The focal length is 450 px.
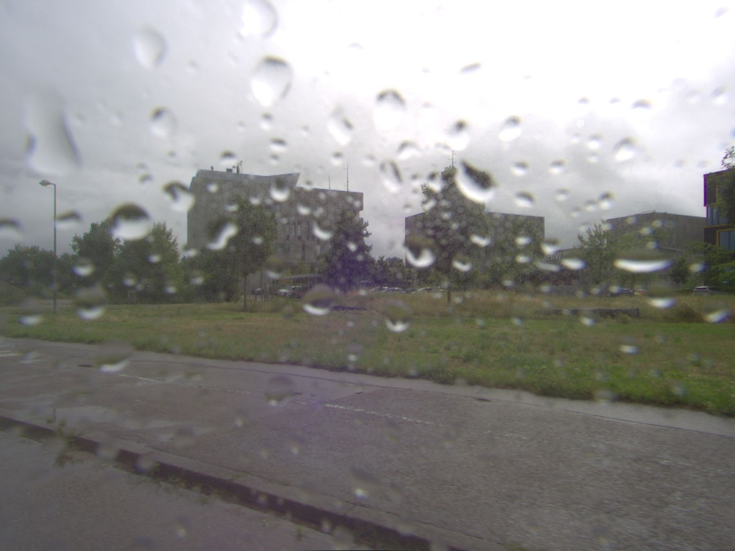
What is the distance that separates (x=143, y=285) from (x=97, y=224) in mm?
15378

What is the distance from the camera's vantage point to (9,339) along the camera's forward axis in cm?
1140

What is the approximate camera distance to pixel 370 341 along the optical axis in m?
11.1

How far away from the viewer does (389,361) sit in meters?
7.99

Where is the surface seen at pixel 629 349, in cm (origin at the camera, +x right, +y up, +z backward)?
(546, -149, -957)

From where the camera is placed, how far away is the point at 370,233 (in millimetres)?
43481

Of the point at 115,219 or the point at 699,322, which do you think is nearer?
the point at 699,322

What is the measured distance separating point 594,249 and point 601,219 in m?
2.40

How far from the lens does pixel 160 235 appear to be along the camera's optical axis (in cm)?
4860

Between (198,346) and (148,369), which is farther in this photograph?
(198,346)

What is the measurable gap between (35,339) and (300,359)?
8.41 metres

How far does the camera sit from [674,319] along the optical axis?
55.9 feet

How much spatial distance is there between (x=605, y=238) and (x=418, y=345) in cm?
3270

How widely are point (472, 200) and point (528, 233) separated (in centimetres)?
3318

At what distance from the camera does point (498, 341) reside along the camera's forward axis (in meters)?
11.5

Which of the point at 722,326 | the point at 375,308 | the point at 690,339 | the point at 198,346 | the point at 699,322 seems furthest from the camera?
the point at 375,308

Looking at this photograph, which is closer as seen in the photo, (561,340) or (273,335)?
(561,340)

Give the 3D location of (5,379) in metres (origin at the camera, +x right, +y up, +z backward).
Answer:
(-5.51, -1.51, -6.68)

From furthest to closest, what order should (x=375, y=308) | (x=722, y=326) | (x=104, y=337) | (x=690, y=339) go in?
(x=375, y=308), (x=722, y=326), (x=690, y=339), (x=104, y=337)

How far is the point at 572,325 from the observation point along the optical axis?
1489 centimetres

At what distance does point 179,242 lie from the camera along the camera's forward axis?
170 ft

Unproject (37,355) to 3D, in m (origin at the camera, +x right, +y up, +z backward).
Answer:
(-6.68, -1.57, -8.93)

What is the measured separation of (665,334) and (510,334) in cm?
446
